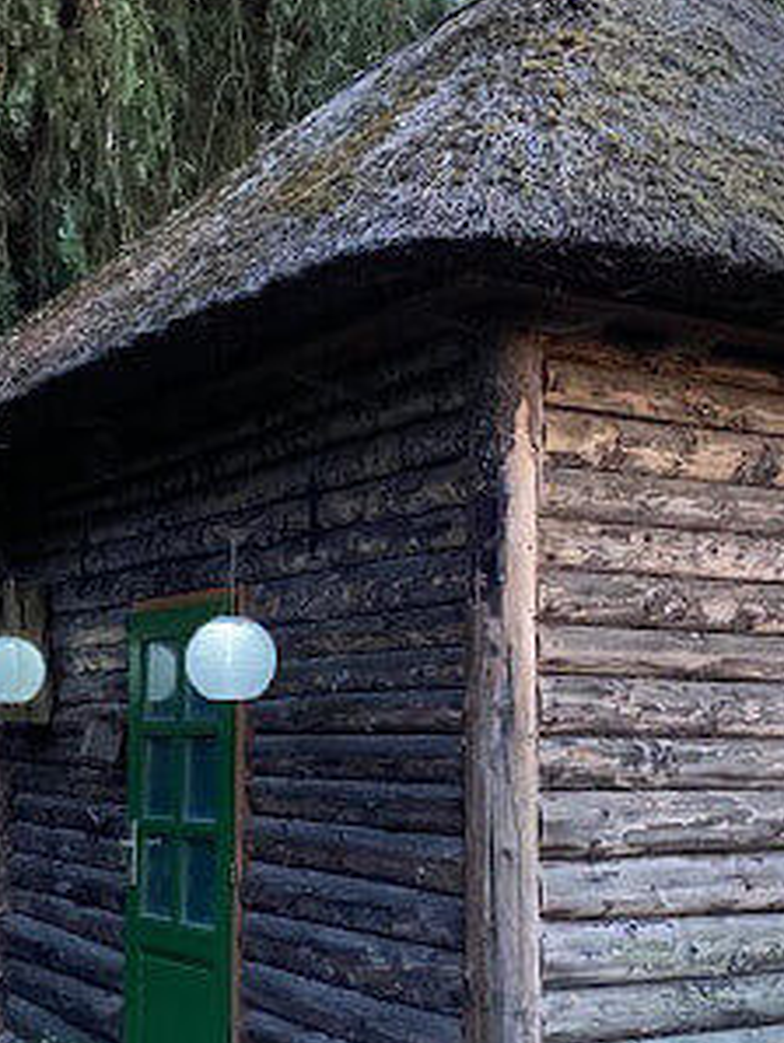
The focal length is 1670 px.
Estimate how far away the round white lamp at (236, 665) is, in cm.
554.3
